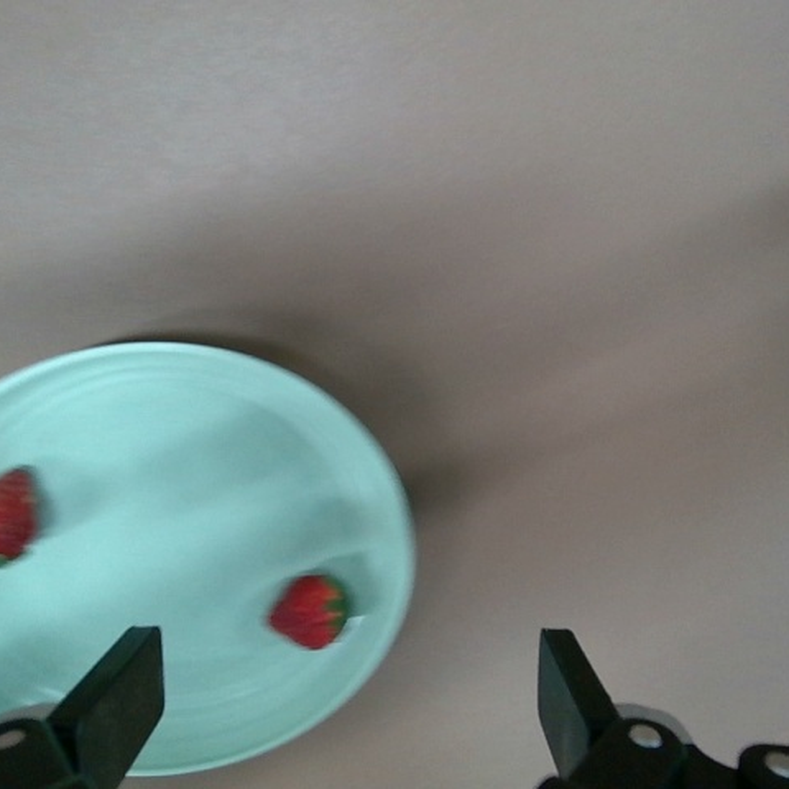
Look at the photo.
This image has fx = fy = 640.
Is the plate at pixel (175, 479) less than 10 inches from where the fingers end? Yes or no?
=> Yes
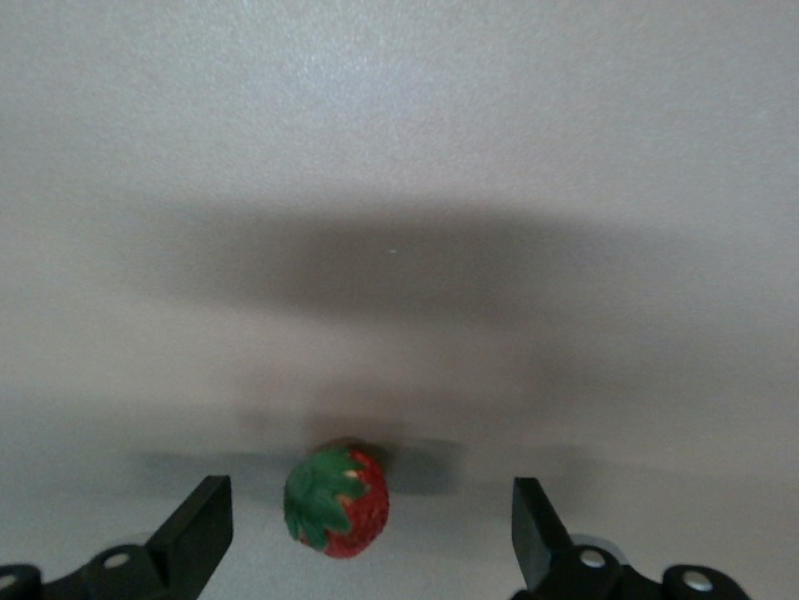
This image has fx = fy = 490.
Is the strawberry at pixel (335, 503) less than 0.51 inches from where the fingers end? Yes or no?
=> No
